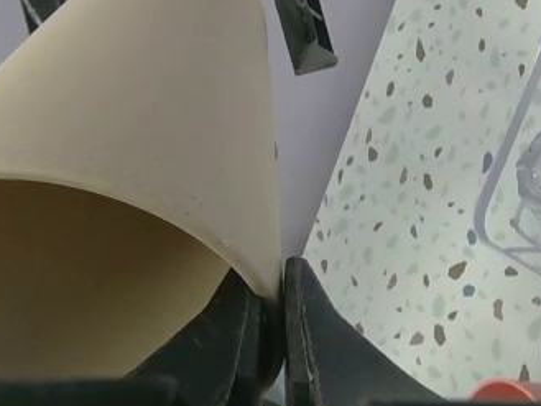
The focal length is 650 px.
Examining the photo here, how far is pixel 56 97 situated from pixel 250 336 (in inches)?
2.25

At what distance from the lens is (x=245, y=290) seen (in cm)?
11.6

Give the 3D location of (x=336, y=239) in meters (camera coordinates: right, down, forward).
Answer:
(0.085, 0.046, 0.834)

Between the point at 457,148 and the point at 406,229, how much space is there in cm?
10.8

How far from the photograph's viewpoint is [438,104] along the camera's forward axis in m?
0.696

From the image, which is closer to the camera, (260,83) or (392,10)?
(260,83)

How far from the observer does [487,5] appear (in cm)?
64.9

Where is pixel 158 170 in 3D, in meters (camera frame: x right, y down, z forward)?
(-0.019, -0.006, 0.110)

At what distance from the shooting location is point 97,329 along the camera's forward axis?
0.167m

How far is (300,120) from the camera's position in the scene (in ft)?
2.824

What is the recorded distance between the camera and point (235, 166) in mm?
128

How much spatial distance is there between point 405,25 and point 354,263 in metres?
0.294

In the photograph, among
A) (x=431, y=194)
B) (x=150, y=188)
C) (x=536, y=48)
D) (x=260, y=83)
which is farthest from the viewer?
(x=431, y=194)

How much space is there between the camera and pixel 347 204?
0.821 metres

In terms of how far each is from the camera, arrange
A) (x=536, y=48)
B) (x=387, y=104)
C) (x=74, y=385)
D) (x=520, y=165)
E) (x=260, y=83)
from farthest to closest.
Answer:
(x=387, y=104)
(x=536, y=48)
(x=520, y=165)
(x=260, y=83)
(x=74, y=385)

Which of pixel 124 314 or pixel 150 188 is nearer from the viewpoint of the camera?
pixel 150 188

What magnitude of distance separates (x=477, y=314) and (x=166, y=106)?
0.534 meters

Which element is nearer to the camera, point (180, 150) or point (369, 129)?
point (180, 150)

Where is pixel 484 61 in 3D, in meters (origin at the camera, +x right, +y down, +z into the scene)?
(0.215, -0.142, 0.642)

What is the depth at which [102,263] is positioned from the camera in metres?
0.179

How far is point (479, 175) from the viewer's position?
0.627m

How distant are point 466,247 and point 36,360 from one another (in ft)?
1.748

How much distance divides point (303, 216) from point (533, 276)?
41.9cm
